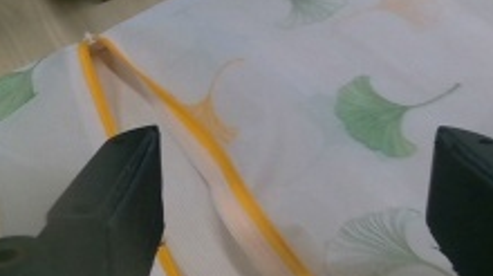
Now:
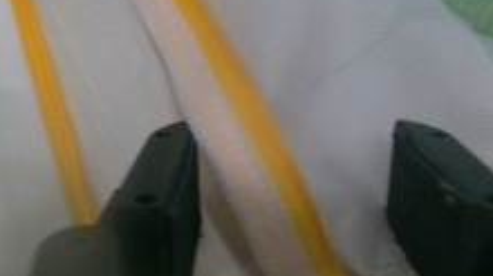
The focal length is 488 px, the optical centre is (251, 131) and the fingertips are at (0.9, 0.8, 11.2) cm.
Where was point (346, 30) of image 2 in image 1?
[298, 156]
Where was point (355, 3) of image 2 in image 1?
[302, 142]
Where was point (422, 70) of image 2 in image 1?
[341, 171]
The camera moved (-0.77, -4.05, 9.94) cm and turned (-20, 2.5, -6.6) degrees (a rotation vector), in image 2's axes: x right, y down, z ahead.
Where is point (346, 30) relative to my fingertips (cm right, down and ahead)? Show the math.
Match in image 1: (298, 156)
Lens distortion: small
With the camera's turn undone = (298, 156) rotated by (20, -2.5, 6.6) degrees = (285, -14)
Shift in x = 285 - 346 = -61 px
Pixels from centre = 285 - 251 = 34 px
Depth = (focal length * move right - pixels from centre * move ahead) / shift = (488 * (-0.77) - 34 * 9.94) / (-61) = (-375.76 - 337.96) / (-61) = -713.72 / (-61) = 11.7 cm
Right of the camera = (x - centre x) * depth / focal length = (346 - 251) * 11.7 / 488 = 2.3 cm
Down from the camera = (y - centre y) * depth / focal length = (30 - 131) * 11.7 / 488 = -2.4 cm
Offset = (right, down, depth) - fingertips = (2.3, -2.4, 11.7) - (0.9, 0.8, 11.2) = (1.4, -3.2, 0.5) cm
Between the fingers? no
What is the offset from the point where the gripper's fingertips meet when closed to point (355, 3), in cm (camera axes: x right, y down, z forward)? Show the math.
Match in image 1: (302, 142)
Lens distortion: small
With the camera's turn undone = (302, 142) rotated by (20, -2.5, 6.6) degrees = (291, -29)
Shift in x = 291 - 355 = -64 px
Pixels from centre = 291 - 251 = 40 px
Depth = (focal length * move right - pixels from centre * move ahead) / shift = (488 * (-0.77) - 40 * 9.94) / (-64) = (-375.76 - 397.6) / (-64) = -773.36 / (-64) = 12.1 cm
Right of the camera = (x - centre x) * depth / focal length = (355 - 251) * 12.1 / 488 = 2.6 cm
Down from the camera = (y - centre y) * depth / focal length = (3 - 131) * 12.1 / 488 = -3.2 cm
Offset = (right, down, depth) - fingertips = (2.6, -3.2, 12.1) - (0.9, 0.8, 11.2) = (1.7, -4.0, 0.9) cm
Between the fingers? no
